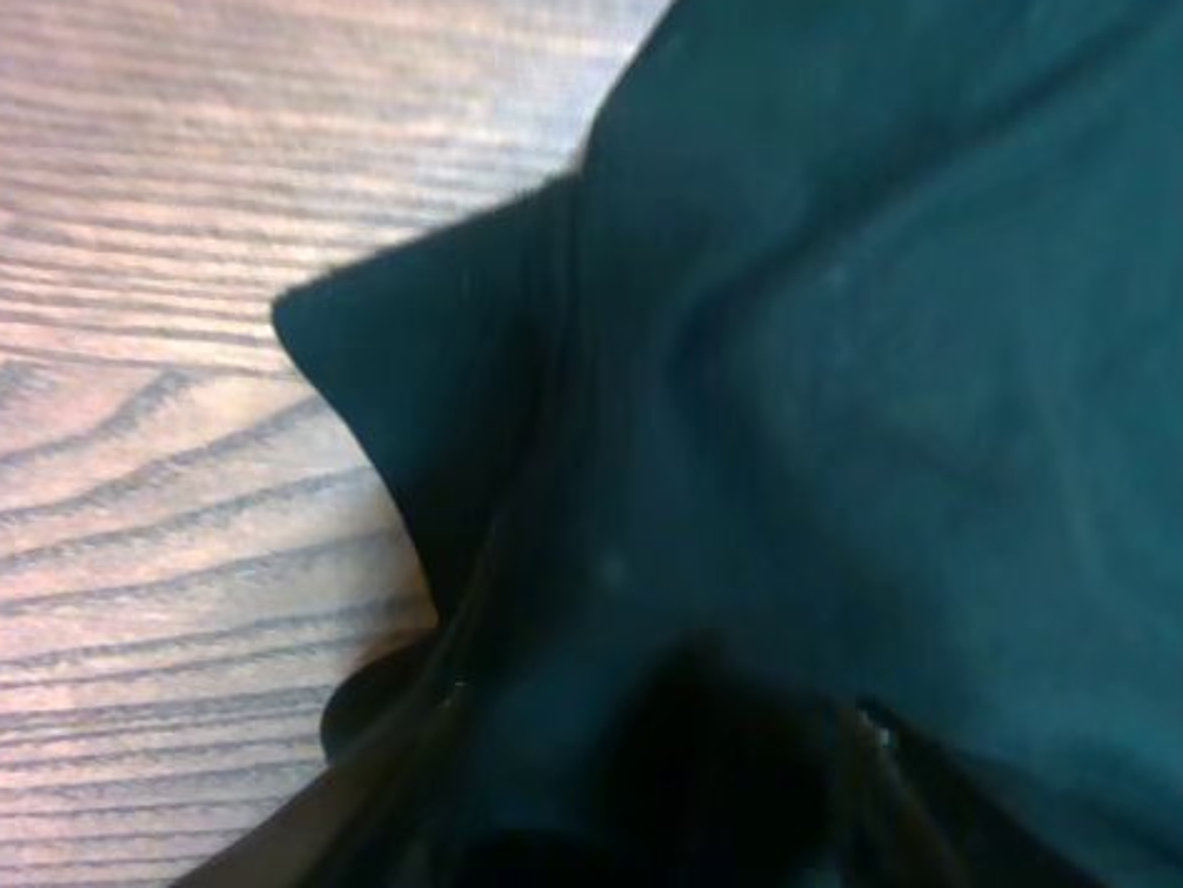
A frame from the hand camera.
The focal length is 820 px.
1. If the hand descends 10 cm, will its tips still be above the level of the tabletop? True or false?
False.
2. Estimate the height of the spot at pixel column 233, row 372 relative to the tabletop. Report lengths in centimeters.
Its height is 0.0 cm.
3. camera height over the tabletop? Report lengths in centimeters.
The camera is at 17.5 cm.
